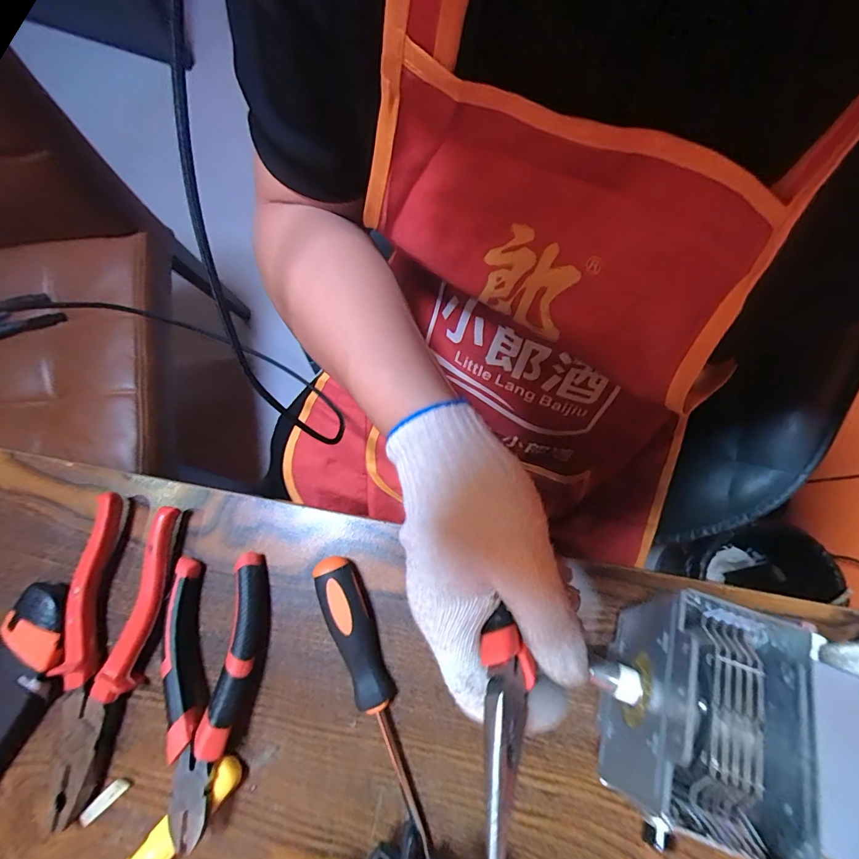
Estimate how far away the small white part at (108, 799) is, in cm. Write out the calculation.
Edges: (79, 824), (126, 779)
Physical size parallel to the image plane ≈ 4.1 cm
Size in the image = sqrt((126 - 79)^2 + (824 - 779)^2) = 65 px
Focal length ≈ 430 px
Depth = focal length * physical size / size in the image = 430 * 4.1 / 65 = 27.1 cm
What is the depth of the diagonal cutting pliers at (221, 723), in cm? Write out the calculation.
Edges: (185, 556), (185, 855)
Physical size parallel to the image plane ≈ 18.8 cm
Size in the image = 855 - 556 = 299 px
Depth = focal length * physical size / size in the image = 430 * 18.8 / 299 = 27.0 cm
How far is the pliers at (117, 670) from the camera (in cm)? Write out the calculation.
Edges: (163, 507), (52, 830)
Physical size parallel to the image plane ≈ 21.8 cm
Size in the image = sqrt((163 - 52)^2 + (830 - 507)^2) = 342 px
Depth = focal length * physical size / size in the image = 430 * 21.8 / 342 = 27.4 cm
